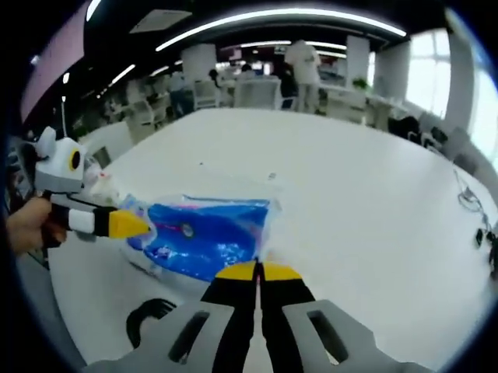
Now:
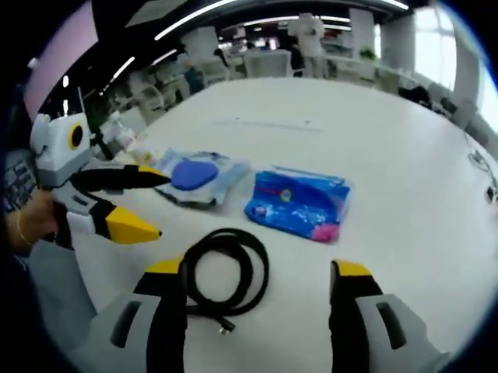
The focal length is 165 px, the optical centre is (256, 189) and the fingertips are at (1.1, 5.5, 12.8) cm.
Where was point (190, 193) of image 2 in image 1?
[138, 253]
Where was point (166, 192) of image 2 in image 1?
[122, 248]
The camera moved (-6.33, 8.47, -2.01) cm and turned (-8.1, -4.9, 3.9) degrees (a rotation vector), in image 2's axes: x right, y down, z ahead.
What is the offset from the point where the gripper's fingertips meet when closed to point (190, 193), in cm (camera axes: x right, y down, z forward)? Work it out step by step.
In image 1: (138, 253)
Lens distortion: too large to triangulate
Depth by eye ≈ 26.4 cm
Right of the camera ≈ -11.3 cm
Down from the camera ≈ 0.6 cm
Offset = (right, down, depth) - fingertips = (-11.3, 0.6, 26.4) - (1.1, 5.5, 12.8) = (-12.4, -4.9, 13.6) cm
Would closing now pinch that exact spot? no
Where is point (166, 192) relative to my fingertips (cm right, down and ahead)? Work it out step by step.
In image 1: (122, 248)
Lens distortion: too large to triangulate
Depth by eye ≈ 27.0 cm
Right of the camera ≈ -16.6 cm
Down from the camera ≈ 0.5 cm
Offset = (right, down, depth) - fingertips = (-16.6, 0.5, 27.0) - (1.1, 5.5, 12.8) = (-17.7, -5.0, 14.2) cm
Would closing now pinch that exact spot? no
